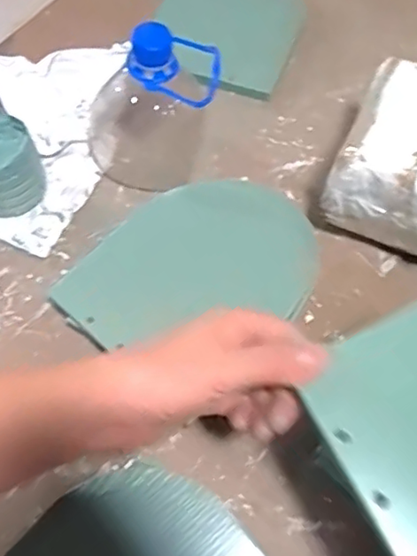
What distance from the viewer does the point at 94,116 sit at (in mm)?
526

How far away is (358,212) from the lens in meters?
0.455

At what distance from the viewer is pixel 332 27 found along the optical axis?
0.610 metres

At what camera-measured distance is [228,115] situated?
1.827ft

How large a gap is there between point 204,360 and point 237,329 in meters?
0.025

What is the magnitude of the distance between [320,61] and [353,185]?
0.216 metres

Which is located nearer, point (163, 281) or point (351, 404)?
point (351, 404)

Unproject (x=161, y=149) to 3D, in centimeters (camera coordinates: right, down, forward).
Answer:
(-4.4, -12.0, 54.5)

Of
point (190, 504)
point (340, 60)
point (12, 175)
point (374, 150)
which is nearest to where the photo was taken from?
point (190, 504)

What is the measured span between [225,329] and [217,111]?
311 millimetres

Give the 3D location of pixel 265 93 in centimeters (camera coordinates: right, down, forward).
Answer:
(5.5, -18.0, 57.4)

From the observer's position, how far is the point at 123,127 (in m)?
0.557

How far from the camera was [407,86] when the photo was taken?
0.442 meters

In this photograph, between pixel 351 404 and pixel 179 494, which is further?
pixel 179 494

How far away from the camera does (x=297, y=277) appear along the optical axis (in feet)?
1.535

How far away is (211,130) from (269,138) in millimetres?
56

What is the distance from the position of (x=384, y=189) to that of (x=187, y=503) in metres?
0.251

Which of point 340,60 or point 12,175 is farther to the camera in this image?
point 340,60

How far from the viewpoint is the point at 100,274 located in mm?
452

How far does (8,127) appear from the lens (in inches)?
19.30

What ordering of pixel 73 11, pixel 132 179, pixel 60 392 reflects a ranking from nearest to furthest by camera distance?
pixel 60 392
pixel 132 179
pixel 73 11

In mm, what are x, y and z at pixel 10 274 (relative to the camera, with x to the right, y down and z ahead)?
(-168, -3, 489)

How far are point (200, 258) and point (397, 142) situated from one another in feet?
0.549
